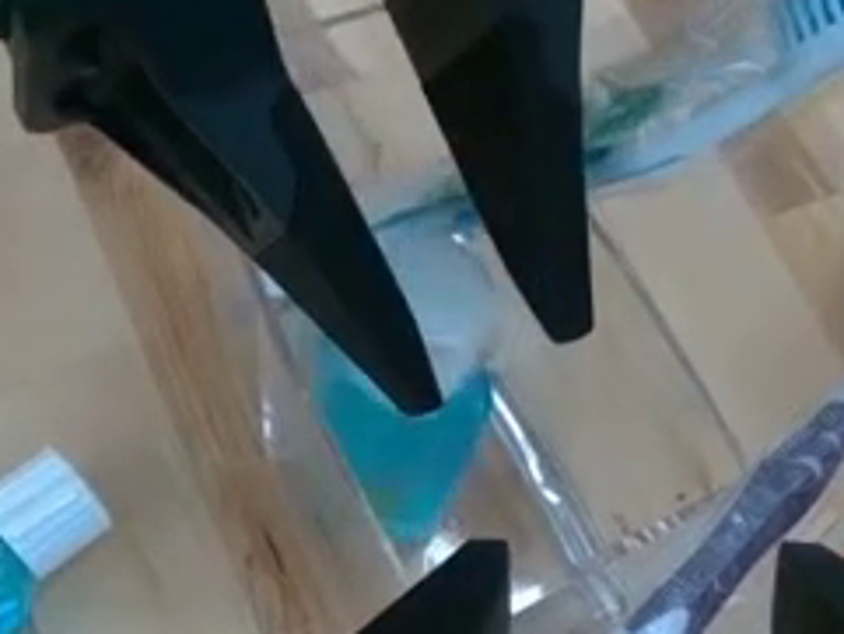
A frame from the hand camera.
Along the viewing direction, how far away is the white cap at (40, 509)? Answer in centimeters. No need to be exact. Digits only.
24
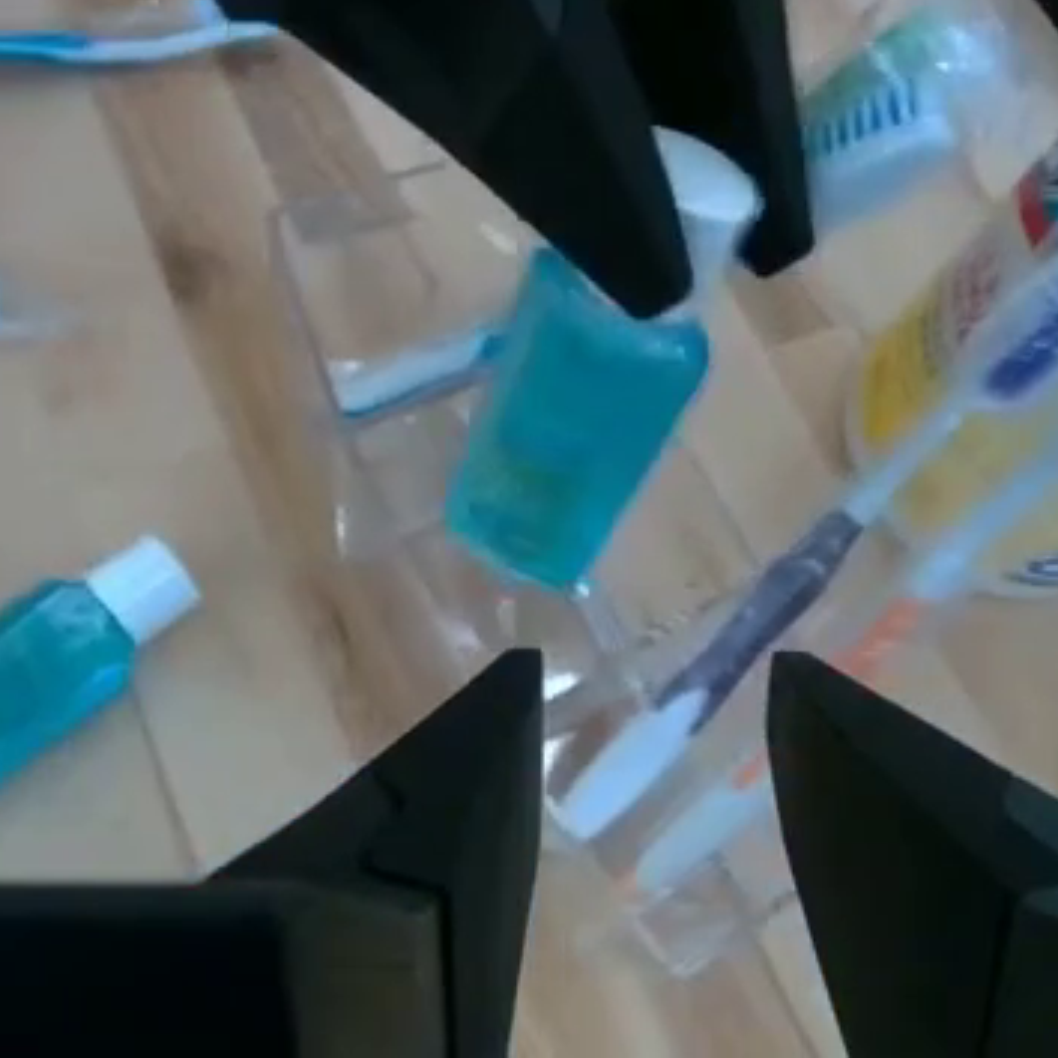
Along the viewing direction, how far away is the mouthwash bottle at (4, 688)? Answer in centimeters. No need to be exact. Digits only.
22
